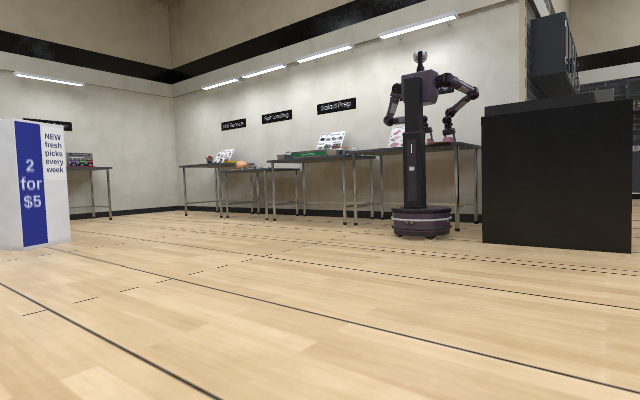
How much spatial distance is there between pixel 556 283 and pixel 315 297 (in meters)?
1.163

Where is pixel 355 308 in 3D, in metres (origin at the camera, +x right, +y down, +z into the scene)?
(0.146, 0.448, 1.548)

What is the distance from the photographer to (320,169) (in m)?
5.469

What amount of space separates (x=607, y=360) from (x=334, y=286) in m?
1.103

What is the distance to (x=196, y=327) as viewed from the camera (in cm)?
139.8

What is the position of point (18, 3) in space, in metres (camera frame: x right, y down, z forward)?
(-4.553, -2.968, 5.668)

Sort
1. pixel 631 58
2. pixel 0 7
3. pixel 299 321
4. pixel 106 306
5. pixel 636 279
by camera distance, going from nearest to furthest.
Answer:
1. pixel 299 321
2. pixel 106 306
3. pixel 636 279
4. pixel 0 7
5. pixel 631 58

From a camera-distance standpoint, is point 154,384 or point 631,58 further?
point 631,58

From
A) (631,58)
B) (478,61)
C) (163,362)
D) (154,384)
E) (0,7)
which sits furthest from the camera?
(631,58)

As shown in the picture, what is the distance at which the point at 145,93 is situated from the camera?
23.618ft

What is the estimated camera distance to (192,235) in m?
3.912

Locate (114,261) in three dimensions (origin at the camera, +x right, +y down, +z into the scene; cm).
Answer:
(-146.9, 44.0, 268.3)

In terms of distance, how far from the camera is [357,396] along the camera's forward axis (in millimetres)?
922

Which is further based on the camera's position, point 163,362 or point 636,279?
point 636,279

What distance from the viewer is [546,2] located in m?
4.736

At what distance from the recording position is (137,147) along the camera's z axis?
23.308ft

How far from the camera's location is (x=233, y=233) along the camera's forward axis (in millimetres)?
3964

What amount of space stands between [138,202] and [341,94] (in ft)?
14.707

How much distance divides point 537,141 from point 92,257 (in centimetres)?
339.6

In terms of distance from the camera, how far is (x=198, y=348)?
1219 millimetres

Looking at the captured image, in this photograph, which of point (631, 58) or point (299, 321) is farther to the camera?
point (631, 58)

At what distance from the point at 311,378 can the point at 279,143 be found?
5.149 metres

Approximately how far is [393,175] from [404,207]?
155.1 centimetres
